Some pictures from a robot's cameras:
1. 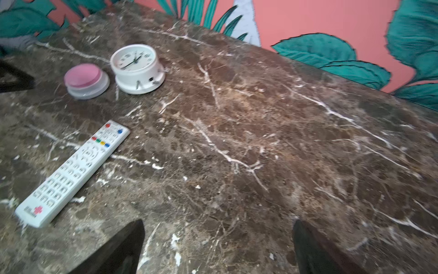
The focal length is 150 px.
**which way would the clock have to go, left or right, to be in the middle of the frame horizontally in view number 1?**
Right

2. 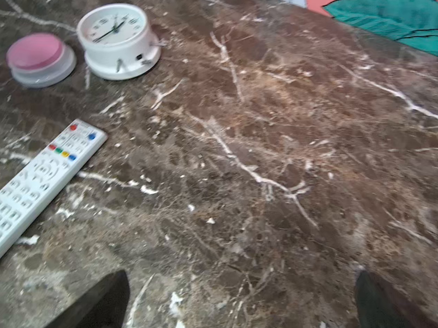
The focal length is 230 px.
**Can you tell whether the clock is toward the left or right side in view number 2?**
Left

